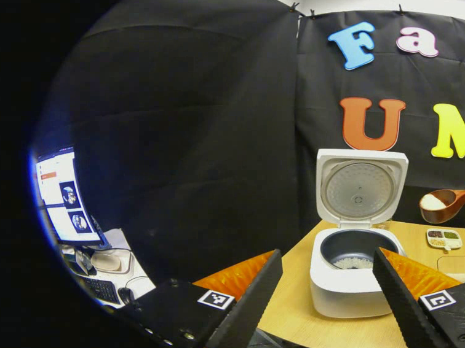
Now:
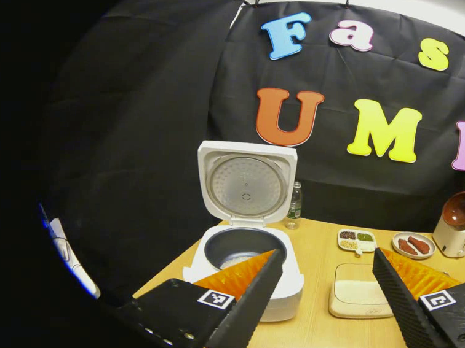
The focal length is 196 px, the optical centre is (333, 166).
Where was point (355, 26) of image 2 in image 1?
[417, 33]
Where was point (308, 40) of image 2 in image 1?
[378, 49]
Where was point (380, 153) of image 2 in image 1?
[461, 154]
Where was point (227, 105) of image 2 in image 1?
[312, 115]
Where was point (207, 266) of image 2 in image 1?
[325, 267]
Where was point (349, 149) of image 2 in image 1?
[433, 152]
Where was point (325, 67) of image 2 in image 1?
[400, 75]
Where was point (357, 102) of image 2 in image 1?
[435, 107]
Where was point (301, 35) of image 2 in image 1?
[370, 44]
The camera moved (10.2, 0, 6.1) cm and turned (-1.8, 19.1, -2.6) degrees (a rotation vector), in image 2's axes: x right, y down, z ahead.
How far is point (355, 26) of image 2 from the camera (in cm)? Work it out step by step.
Match in image 1: (417, 33)
Lens distortion: too large to triangulate
Depth by eye ≈ 73.4 cm
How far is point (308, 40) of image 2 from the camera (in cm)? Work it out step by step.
Match in image 1: (378, 49)
Lens distortion: too large to triangulate
Depth by eye ≈ 75.4 cm
